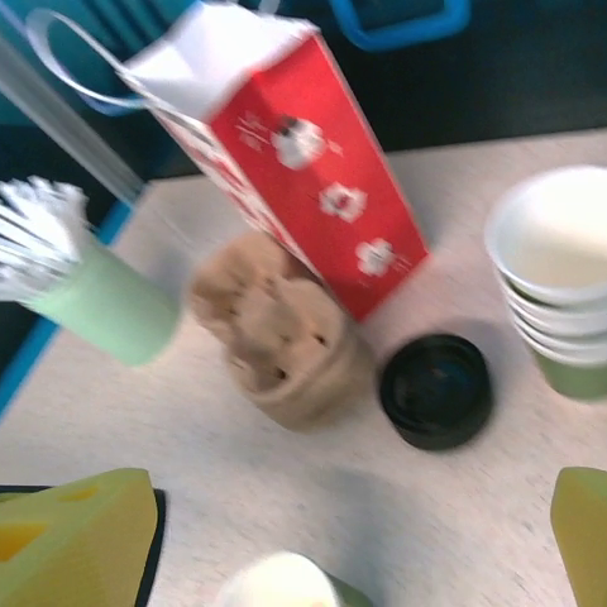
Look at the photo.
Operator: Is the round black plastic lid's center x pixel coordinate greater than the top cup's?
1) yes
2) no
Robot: 2
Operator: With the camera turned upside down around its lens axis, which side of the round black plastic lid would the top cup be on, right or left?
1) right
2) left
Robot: 2
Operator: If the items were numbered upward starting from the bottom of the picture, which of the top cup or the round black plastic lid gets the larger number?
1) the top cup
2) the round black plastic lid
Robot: 1
